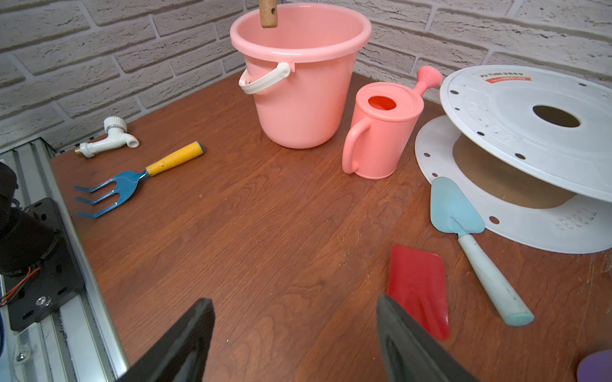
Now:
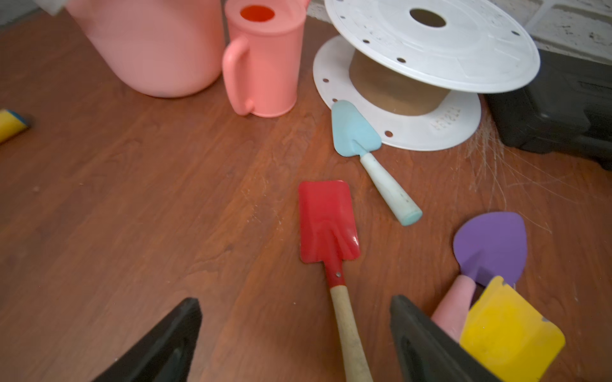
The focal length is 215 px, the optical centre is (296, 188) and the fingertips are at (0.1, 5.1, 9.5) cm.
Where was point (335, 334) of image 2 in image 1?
out of view
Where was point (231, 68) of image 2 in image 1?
[352, 140]
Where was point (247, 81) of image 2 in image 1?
[360, 150]
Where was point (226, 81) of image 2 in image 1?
[345, 148]
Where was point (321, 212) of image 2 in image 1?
[411, 279]
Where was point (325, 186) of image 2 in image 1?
[419, 255]
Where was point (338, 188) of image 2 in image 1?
[432, 261]
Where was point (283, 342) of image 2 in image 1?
out of view
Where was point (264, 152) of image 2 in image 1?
[361, 208]
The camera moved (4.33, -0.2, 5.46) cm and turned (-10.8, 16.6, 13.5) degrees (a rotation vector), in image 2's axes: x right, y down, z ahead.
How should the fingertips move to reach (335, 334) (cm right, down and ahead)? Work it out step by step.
In image 1: out of view, so can't triangulate
Depth ~ 20.7 cm
Right of the camera ~ 3.8 cm
Down from the camera ~ 13.2 cm
From the fingertips = (right, down, depth) - fingertips = (3.8, 13.2, 20.7) - (0.1, 5.1, 9.5) = (3.7, 8.1, 11.2) cm
Between the fingers? no
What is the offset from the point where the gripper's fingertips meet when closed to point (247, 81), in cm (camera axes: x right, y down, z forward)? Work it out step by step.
In image 1: (360, 150)
Lens distortion: small
With the camera's turn undone = (360, 150) rotated by (10.8, -16.6, -13.5) degrees = (282, 101)
Parallax in x = 282 - 247 = 35 px
Pixels from centre = 282 - 296 = -14 px
Depth = (focal length * move right - pixels from centre * move ahead) / parallax = (215 * 4.33 - (-14) * 5.46) / 35 = (930.95 - (-76.44)) / 35 = 1007.39 / 35 = 28.8 cm
Right of the camera ~ -6.6 cm
Down from the camera ~ -13.4 cm
From the fingertips = (right, down, depth) - fingertips = (-6.6, -13.4, 28.8) - (0.1, 5.1, 9.5) = (-6.7, -18.5, 19.3) cm
Between the fingers? no
